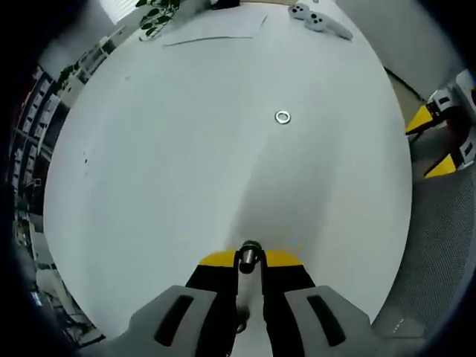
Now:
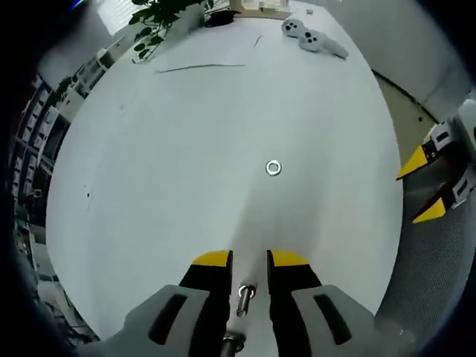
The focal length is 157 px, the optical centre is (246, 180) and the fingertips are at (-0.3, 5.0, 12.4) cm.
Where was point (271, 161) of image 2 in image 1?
[280, 111]
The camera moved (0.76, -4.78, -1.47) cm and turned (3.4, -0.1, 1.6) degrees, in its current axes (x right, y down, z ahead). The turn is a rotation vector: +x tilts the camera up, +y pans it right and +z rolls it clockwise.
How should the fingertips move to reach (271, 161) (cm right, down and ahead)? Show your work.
Same point in image 1: (280, 111)
Lens distortion: too large to triangulate
Depth by eye: about 19.2 cm
Right of the camera: about 3.2 cm
Down from the camera: about -2.4 cm
From the fingertips = (right, down, depth) - fingertips = (3.2, -2.4, 19.2) - (-0.3, 5.0, 12.4) = (3.5, -7.4, 6.8) cm
If I closed now, would that point be between the fingertips? no
